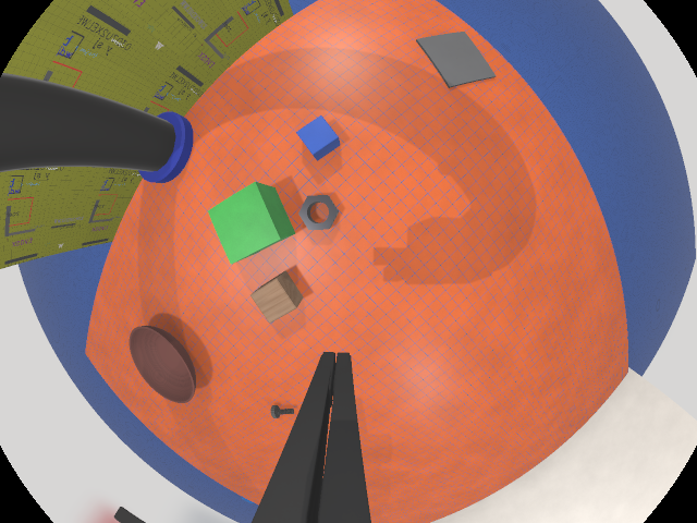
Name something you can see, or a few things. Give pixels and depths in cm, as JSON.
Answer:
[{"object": "bolt", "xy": [279, 410], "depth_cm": 27.9}, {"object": "tile", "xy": [455, 58], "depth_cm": 19.4}, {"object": "cube", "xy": [251, 221], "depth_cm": 18.9}, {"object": "bowl", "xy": [163, 363], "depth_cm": 28.2}, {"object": "block", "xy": [319, 137], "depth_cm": 19.8}, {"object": "nut", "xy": [306, 213], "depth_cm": 22.2}]

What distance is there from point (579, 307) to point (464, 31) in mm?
421

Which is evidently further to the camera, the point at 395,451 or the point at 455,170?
the point at 395,451

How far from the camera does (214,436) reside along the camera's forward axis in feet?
1.03

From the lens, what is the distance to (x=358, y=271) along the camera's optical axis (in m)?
0.25

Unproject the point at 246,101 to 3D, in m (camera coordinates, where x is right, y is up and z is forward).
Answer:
(-0.113, 0.177, 0.216)

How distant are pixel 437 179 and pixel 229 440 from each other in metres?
0.51

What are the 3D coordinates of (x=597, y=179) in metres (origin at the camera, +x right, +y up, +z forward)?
(1.752, 0.579, 1.013)

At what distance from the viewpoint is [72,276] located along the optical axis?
50.61 inches

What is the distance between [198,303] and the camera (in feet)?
0.86

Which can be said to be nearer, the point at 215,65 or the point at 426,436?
the point at 426,436

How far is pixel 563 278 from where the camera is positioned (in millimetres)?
243

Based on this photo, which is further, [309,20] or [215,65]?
[215,65]

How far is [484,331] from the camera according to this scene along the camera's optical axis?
25.9cm

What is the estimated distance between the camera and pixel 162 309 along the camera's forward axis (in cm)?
26.8

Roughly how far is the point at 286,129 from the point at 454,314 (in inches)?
10.64

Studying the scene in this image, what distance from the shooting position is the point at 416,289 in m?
0.25

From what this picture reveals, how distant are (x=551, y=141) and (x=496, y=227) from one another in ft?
0.50
